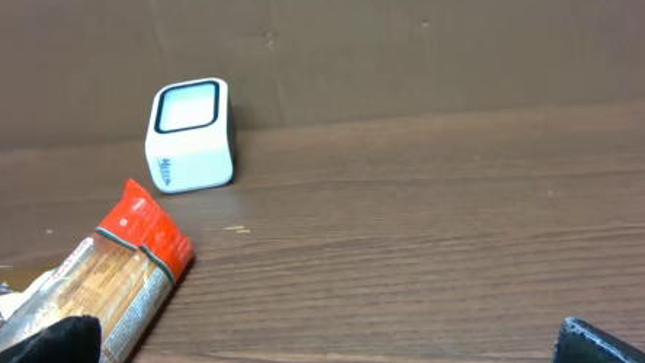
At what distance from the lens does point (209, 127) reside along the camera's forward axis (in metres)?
0.507

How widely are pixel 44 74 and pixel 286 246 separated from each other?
49.0 centimetres

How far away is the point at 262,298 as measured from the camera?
361 mm

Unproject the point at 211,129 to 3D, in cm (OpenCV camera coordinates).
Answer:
(-11.9, -5.5, 50.6)

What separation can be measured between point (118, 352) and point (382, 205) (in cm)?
25.1

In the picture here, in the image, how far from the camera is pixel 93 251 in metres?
0.342

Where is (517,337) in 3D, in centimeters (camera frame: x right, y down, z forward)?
(12.2, 9.8, 29.6)

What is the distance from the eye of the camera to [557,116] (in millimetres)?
555

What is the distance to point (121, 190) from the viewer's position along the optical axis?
55.4 cm

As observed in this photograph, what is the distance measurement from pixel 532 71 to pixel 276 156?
327mm

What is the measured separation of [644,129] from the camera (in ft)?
1.631

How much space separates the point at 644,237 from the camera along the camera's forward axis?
0.357 m

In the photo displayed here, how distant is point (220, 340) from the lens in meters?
0.330

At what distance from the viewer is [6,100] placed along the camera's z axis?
2.283ft

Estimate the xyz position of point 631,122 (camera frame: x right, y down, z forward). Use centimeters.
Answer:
(34.0, -6.5, 51.4)

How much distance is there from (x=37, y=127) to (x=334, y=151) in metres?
0.475

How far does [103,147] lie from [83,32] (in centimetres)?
16.0

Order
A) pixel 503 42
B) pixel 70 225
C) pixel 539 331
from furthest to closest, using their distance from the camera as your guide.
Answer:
pixel 503 42 → pixel 70 225 → pixel 539 331

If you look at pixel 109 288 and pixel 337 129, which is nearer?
pixel 109 288

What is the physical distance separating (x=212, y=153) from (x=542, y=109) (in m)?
0.399

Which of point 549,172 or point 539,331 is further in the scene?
point 549,172

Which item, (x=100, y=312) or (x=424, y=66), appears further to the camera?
(x=424, y=66)

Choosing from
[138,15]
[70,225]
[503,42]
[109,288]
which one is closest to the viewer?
[109,288]
